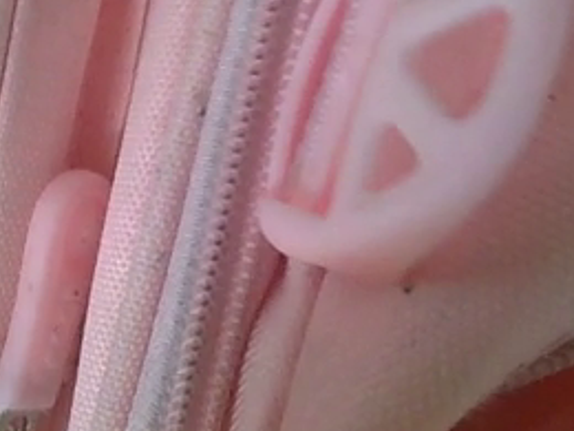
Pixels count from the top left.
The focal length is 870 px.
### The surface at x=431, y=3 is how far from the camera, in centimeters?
It's 8.1cm away.

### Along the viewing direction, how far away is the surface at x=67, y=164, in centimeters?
Estimated at 12.9cm.

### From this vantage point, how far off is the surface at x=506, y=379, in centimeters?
Depth: 8.3cm.

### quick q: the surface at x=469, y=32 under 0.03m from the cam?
no

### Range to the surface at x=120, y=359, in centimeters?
Maybe 10.2cm.

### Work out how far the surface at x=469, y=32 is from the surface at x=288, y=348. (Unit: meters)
roughly 0.036m

